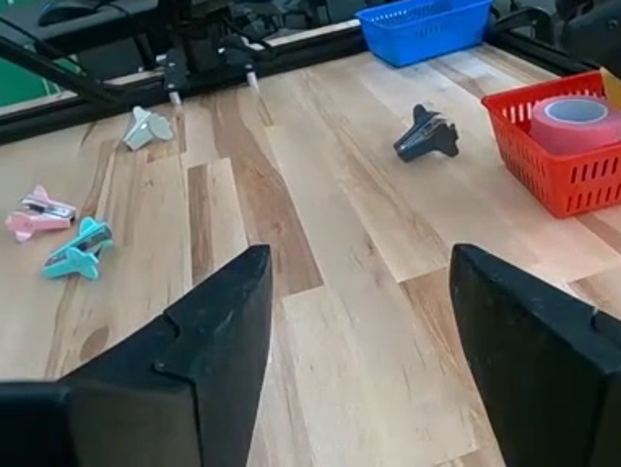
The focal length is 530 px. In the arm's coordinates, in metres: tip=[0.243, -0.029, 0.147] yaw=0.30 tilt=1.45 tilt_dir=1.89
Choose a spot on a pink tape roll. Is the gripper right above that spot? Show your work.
Pink tape roll: pixel (577, 122)
Going straight down, the gripper lands: below the picture
Offset right in the picture ≈ 0.153 m
Offset up in the picture ≈ 0.252 m
Picture right, in the arm's axes = (cos(yaw), sin(yaw)) = (cos(0.30), sin(0.30)) = (0.955, 0.296)
Picture up, in the arm's axes = (-sin(yaw), cos(yaw)) = (-0.296, 0.955)
Move = offset right × picture right + offset up × picture up = 0.153 × (0.955, 0.296) + 0.252 × (-0.296, 0.955) = (0.072, 0.286) m
Target = tip + move = (0.243, -0.029) + (0.072, 0.286) = (0.315, 0.257) m
Length of the move = √(0.072² + 0.286²) = 0.295 m
Lined up (within 0.02 m)? 0.295 ≥ 0.02, so no
